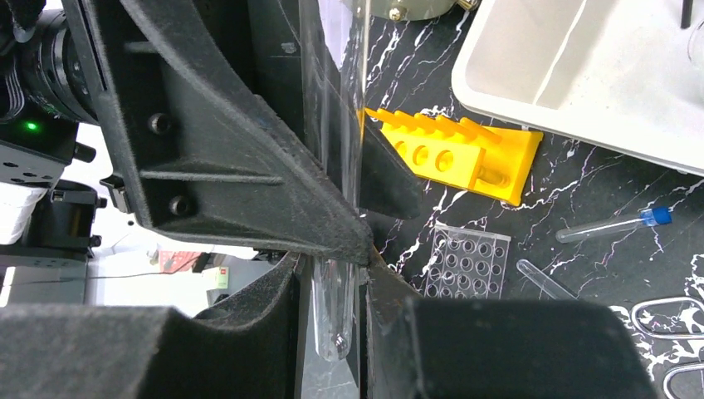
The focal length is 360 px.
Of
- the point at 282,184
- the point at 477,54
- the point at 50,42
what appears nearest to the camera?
the point at 282,184

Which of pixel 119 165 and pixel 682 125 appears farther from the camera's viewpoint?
pixel 682 125

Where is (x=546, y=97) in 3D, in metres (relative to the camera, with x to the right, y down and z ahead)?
(0.182, -0.099, 0.335)

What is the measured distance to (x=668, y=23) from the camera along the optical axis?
0.984ft

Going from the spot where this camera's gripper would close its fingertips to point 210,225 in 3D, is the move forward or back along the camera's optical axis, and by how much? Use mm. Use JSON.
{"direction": "back", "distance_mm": 21}

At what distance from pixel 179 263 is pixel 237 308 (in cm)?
110.7

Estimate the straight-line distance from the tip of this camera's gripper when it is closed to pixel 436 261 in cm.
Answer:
32.1

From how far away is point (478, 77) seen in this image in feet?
0.934

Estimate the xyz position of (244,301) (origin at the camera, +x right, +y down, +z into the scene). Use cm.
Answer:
(-2.4, 2.2, 8.1)

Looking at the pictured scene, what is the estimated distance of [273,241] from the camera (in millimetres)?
118

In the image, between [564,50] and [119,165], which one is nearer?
[119,165]

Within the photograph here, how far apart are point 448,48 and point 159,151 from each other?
1.493 ft

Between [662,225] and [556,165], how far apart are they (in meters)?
0.100

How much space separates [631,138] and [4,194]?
0.408 m

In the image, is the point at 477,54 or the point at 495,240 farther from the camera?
the point at 495,240

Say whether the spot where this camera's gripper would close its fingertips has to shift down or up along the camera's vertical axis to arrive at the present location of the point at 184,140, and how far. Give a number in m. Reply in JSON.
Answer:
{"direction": "up", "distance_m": 0.039}

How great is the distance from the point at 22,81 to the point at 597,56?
1.420ft

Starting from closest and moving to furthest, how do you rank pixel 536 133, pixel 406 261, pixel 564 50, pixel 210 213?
pixel 210 213, pixel 564 50, pixel 536 133, pixel 406 261

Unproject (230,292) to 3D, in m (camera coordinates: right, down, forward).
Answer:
(-0.313, 0.227, 0.919)

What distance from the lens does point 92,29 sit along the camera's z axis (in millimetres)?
100

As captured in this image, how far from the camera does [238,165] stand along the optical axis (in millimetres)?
115

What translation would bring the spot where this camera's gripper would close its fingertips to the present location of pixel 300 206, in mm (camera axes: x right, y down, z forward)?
(-8, -17, -40)

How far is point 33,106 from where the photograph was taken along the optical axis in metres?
0.188

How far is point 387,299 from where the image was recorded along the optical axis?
82mm

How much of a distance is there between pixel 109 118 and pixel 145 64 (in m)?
0.022

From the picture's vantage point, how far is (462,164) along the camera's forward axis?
13.00 inches

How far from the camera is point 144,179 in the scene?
0.118 m
